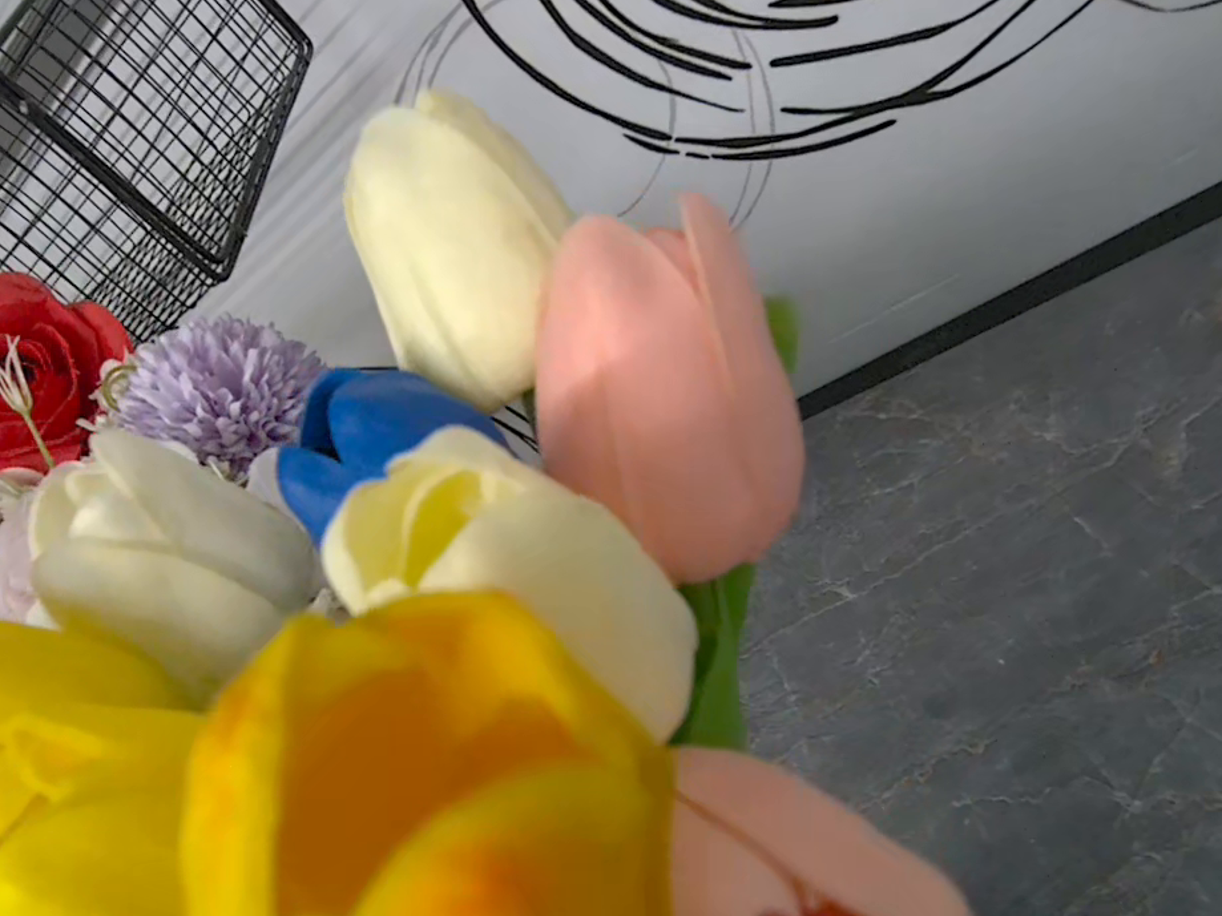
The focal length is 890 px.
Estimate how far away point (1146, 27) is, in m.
0.38
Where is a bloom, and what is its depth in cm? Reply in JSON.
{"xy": [662, 386], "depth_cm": 9.9}
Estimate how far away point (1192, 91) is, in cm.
39.6
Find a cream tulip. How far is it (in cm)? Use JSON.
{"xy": [458, 214], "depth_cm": 11.7}
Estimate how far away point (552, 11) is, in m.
0.41
